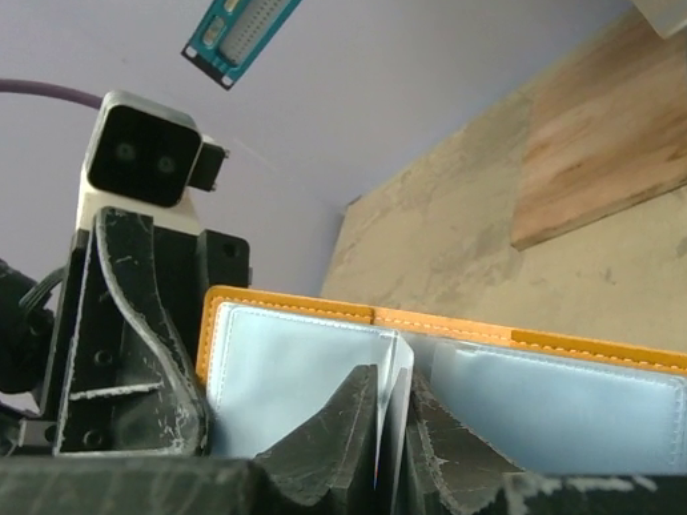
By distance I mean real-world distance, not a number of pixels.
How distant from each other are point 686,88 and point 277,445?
0.467m

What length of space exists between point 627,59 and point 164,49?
599mm

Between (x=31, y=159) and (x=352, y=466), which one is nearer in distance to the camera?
(x=352, y=466)

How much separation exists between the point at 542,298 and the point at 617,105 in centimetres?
18.4

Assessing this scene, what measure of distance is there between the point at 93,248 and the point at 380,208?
0.626m

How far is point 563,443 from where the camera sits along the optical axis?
0.127m

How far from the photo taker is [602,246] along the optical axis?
436 millimetres

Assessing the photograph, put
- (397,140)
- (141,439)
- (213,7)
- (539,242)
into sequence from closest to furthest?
(141,439)
(213,7)
(539,242)
(397,140)

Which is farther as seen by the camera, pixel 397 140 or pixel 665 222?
pixel 397 140

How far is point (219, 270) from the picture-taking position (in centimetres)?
25.2

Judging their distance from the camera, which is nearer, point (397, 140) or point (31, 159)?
point (31, 159)

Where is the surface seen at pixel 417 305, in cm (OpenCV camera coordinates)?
(8.0, 5.2, 61.5)

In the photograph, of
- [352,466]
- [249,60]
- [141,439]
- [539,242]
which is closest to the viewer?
[352,466]

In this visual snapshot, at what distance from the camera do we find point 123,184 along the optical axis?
0.270 m

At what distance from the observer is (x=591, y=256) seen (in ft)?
1.447

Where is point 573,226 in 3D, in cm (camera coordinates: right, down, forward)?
(19.2, -2.6, 47.0)

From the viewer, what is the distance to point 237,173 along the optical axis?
2.969 feet

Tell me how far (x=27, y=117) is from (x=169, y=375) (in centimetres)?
68.8

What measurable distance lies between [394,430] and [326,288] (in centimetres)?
74.1

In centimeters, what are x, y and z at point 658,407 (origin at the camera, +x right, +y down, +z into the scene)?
(6.8, 3.2, 11.8)

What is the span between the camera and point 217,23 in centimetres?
40.6

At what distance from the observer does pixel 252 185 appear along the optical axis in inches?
35.97

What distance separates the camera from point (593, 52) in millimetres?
569
